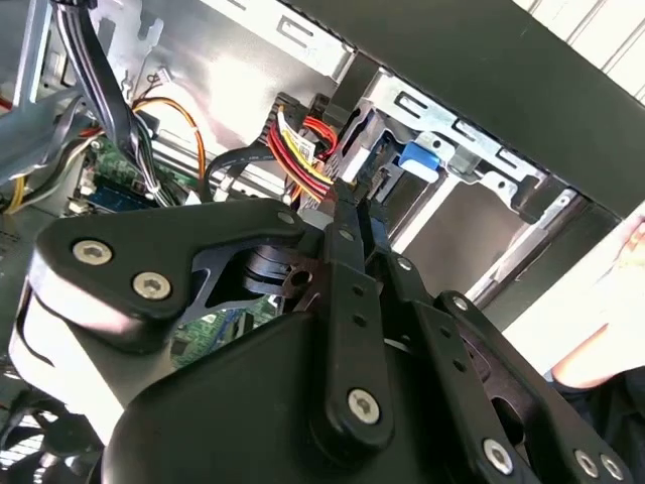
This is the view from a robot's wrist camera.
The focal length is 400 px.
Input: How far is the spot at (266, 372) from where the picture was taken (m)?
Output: Approximately 0.071 m.
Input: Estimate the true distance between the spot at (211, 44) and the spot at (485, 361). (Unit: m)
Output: Approximately 0.274 m.
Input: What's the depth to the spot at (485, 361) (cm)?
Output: Approximately 10.2 cm.
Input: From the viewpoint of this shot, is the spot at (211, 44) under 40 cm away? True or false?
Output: True.
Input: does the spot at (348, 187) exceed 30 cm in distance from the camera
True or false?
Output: False.
